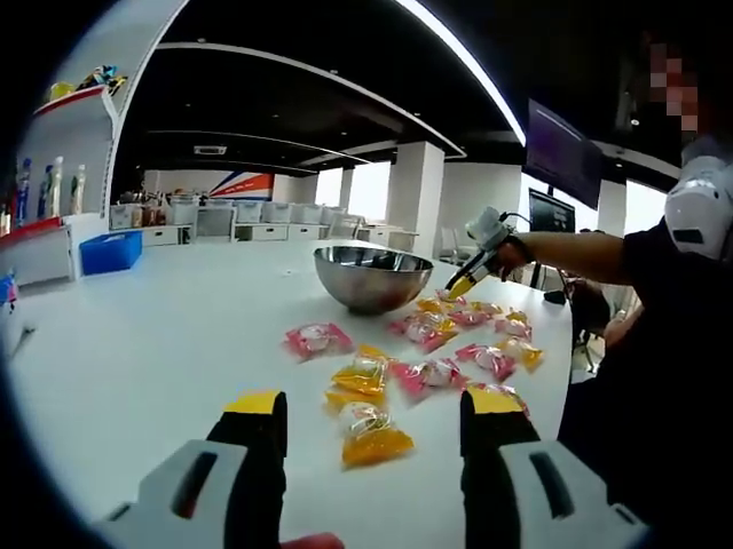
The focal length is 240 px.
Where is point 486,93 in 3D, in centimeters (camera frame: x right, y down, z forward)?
(123.7, -205.9, 187.4)

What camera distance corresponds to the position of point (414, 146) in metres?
4.223

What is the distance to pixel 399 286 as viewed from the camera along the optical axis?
327mm

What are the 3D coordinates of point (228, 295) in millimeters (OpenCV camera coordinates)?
(-263, 30, 378)

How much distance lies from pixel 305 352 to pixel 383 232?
10.767 ft

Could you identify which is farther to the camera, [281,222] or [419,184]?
[419,184]

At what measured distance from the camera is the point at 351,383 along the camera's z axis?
0.671 feet

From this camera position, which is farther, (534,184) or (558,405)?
(534,184)

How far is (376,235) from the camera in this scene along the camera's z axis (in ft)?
10.966

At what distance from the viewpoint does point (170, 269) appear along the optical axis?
1.506 ft

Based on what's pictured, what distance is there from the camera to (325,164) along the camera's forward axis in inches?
241.94

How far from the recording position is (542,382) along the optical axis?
22.5 centimetres

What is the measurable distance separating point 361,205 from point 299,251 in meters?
5.128

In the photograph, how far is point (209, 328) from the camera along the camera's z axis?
0.852 feet

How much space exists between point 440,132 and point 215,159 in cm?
586.2

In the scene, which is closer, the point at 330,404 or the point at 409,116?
the point at 330,404

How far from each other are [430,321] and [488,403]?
0.266 meters
